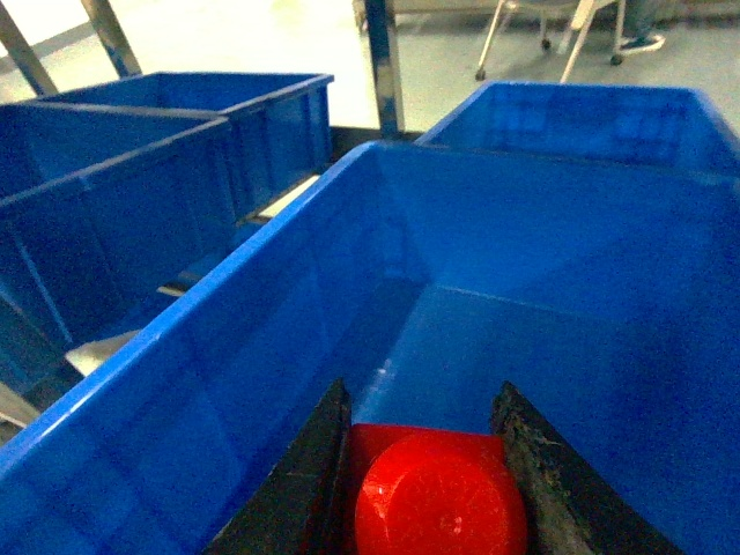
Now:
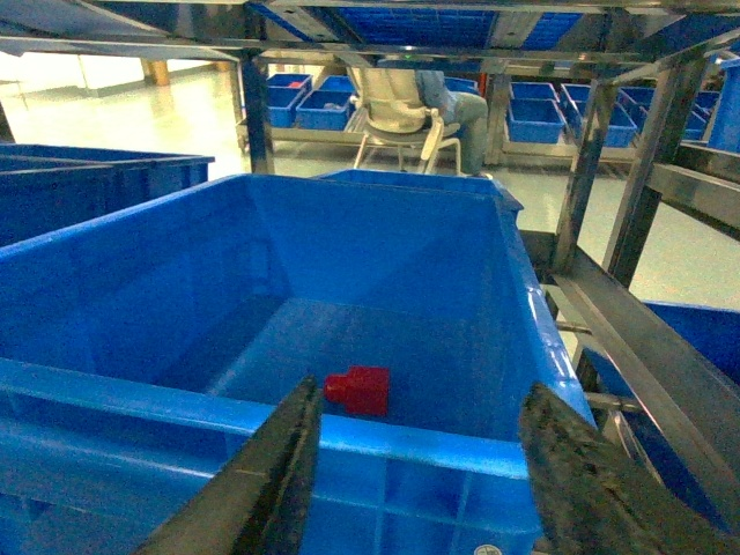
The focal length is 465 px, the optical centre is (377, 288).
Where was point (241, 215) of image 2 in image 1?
[371, 196]
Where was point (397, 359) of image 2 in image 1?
[566, 391]
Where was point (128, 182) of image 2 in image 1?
[247, 132]
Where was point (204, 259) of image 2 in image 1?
[332, 266]
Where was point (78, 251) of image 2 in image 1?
[189, 336]
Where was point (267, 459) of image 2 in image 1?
on the gripper
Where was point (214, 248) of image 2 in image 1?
[343, 248]
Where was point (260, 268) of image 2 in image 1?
[394, 251]
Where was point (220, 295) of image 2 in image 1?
[351, 295]
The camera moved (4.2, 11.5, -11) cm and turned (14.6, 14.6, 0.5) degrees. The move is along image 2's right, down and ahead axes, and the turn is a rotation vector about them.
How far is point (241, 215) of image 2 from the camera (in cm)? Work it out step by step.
In image 1: (371, 196)
Lens distortion: small
Without the rotation = (371, 196) rotated by (-14.6, -14.6, -0.5) degrees = (250, 316)
Parallax in y = 316 - 215 = 101 px
Pixels from centre = 316 - 288 = 28 px
Depth = (focal length × move down - pixels from centre × move ahead) / parallax = (465 × 11.5 - 28 × (-11)) / 101 = (5347.5 - (-308)) / 101 = 5655.5 / 101 = 56.0 cm
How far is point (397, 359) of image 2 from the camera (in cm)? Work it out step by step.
In image 1: (566, 391)
Lens distortion: small
Without the rotation = (566, 391) rotated by (-14.6, -14.6, -0.5) degrees = (450, 513)
Parallax in y = 513 - 359 = 154 px
Pixels from centre = 513 - 288 = 225 px
Depth = (focal length × move down - pixels from centre × move ahead) / parallax = (465 × 11.5 - 225 × (-11)) / 154 = (5347.5 - (-2475)) / 154 = 7822.5 / 154 = 50.8 cm
